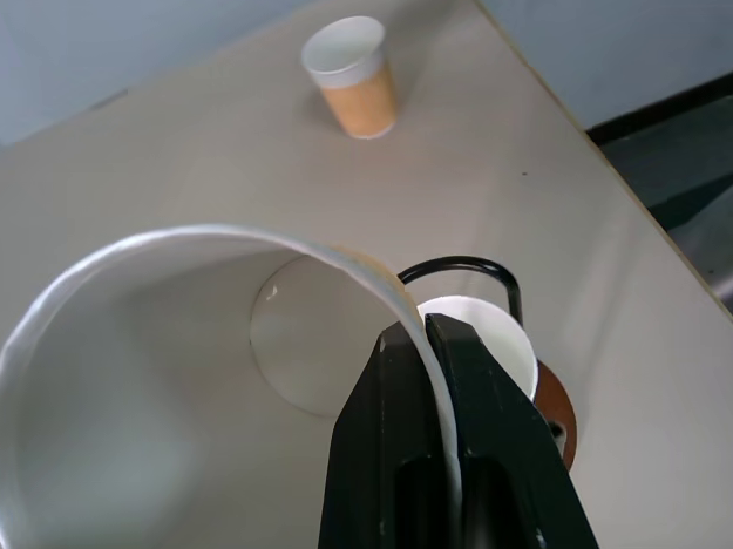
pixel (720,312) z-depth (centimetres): 27.2
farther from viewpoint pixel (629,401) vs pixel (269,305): pixel (629,401)
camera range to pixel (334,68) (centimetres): 37.8
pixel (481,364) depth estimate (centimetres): 7.0
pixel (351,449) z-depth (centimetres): 6.1
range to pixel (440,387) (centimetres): 6.6
